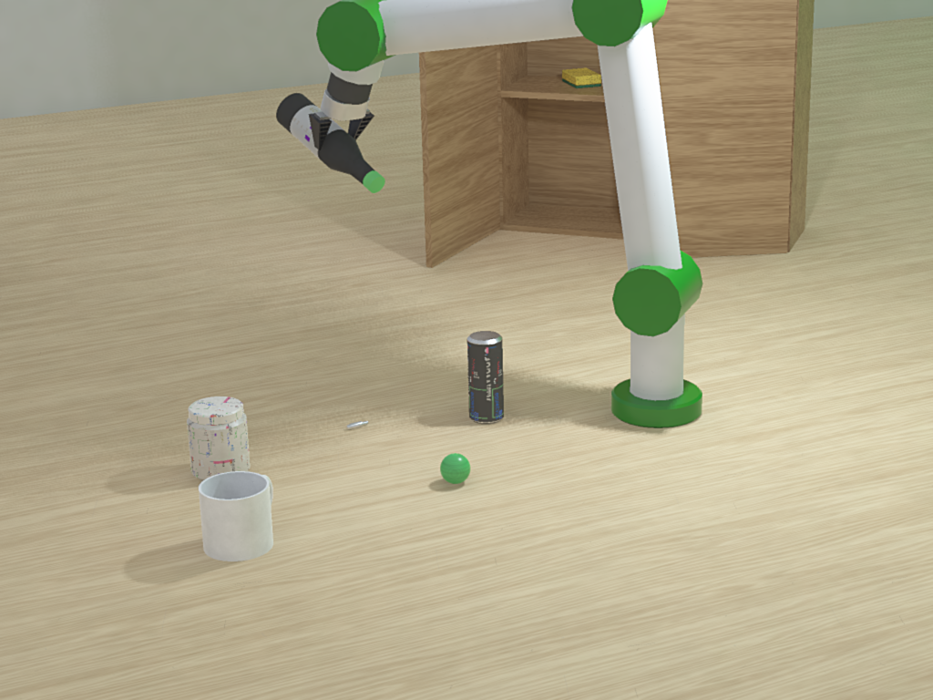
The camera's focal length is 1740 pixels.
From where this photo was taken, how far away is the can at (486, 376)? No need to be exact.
approx. 2.6 metres
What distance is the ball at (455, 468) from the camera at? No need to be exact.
approx. 2.4 metres
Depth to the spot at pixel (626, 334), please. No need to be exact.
approx. 3.0 metres
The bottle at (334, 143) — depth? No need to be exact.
approx. 2.7 metres
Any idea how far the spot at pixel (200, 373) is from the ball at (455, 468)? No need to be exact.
approx. 0.6 metres
